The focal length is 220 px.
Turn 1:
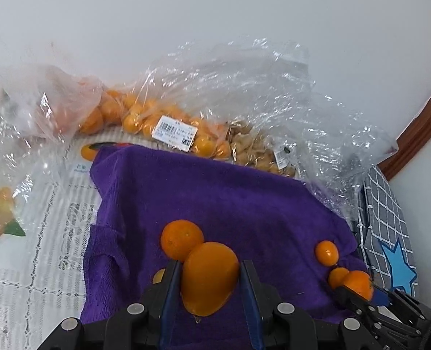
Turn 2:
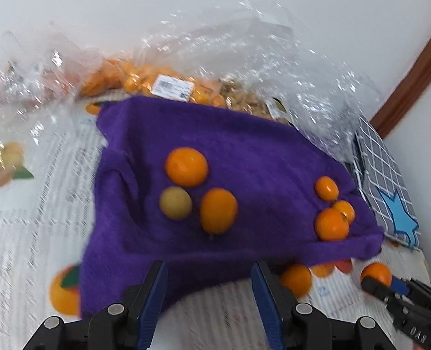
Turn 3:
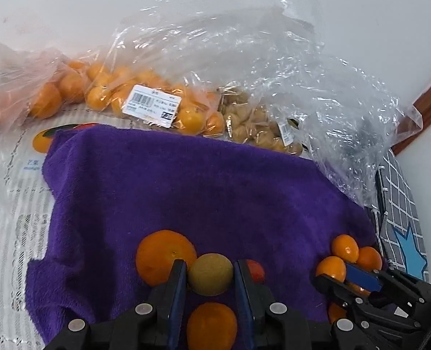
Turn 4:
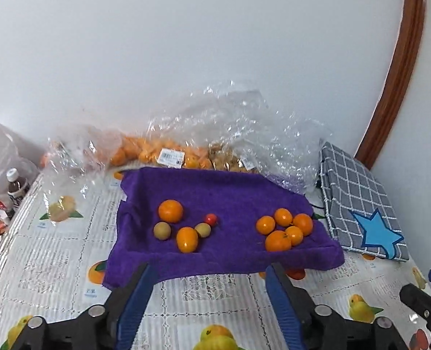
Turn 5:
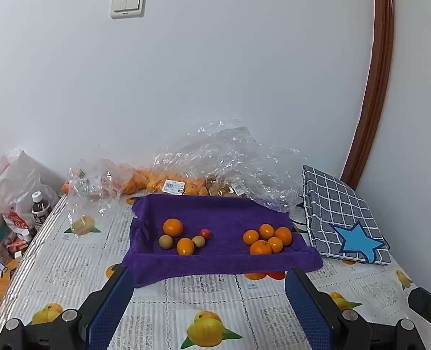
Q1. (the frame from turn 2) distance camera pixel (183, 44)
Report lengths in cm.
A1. ~33.2 centimetres.

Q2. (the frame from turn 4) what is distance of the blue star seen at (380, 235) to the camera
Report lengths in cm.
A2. ~39.2 centimetres.

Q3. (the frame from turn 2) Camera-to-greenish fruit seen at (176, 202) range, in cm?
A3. ~18.0 centimetres.

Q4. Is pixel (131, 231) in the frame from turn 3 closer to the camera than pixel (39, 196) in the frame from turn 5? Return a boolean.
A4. True

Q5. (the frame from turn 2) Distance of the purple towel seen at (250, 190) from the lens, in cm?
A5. ~25.2 centimetres.

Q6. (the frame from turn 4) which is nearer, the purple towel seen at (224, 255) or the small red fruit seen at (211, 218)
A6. The purple towel.

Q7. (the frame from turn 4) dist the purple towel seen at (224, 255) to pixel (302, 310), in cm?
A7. ~22.1 centimetres.

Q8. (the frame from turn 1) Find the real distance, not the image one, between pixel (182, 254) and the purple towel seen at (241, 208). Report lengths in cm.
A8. ~12.2 centimetres.

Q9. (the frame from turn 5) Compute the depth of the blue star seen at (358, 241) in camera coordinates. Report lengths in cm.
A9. ~46.4 centimetres.

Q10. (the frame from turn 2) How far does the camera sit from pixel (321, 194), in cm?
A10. ~28.6 centimetres.

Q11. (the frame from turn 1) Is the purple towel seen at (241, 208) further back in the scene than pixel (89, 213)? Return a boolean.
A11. True

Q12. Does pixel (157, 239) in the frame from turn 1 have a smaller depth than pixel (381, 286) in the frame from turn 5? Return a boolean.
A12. True

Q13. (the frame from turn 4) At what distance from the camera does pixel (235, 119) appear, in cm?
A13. ~52.8 centimetres.

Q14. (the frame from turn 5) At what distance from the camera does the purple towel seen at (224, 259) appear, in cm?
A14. ~35.8 centimetres.

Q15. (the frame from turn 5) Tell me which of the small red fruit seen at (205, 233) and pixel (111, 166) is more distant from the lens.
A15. Pixel (111, 166).

